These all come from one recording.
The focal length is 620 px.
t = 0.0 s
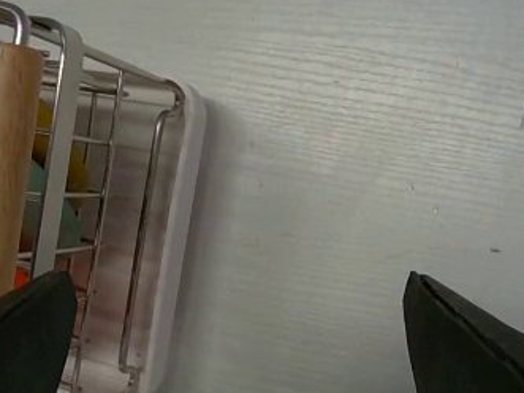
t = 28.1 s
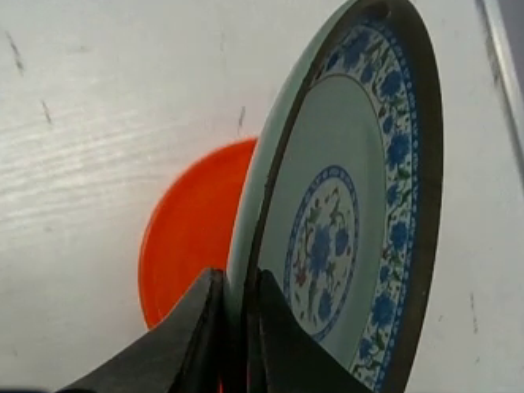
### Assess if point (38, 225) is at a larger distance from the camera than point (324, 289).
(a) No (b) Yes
(b) Yes

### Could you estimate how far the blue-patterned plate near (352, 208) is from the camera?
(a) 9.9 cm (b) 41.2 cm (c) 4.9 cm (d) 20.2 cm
(d) 20.2 cm

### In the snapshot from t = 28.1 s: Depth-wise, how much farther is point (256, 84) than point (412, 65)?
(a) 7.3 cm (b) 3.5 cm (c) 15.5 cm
(c) 15.5 cm

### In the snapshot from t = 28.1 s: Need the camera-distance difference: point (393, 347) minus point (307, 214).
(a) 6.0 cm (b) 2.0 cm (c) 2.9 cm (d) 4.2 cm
(d) 4.2 cm

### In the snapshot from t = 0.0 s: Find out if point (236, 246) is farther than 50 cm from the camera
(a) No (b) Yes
(a) No

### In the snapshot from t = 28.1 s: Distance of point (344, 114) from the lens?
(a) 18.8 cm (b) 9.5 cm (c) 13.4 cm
(a) 18.8 cm

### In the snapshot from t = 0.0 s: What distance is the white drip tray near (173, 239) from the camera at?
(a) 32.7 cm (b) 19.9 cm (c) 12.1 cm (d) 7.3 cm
(a) 32.7 cm

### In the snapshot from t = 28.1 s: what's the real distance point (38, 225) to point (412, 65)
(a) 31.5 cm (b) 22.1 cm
(b) 22.1 cm

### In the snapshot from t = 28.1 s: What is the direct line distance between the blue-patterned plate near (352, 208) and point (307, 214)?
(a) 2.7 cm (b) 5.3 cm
(a) 2.7 cm

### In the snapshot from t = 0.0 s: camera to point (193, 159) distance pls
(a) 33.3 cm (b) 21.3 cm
(a) 33.3 cm

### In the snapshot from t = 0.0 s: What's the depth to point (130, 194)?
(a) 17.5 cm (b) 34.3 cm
(b) 34.3 cm

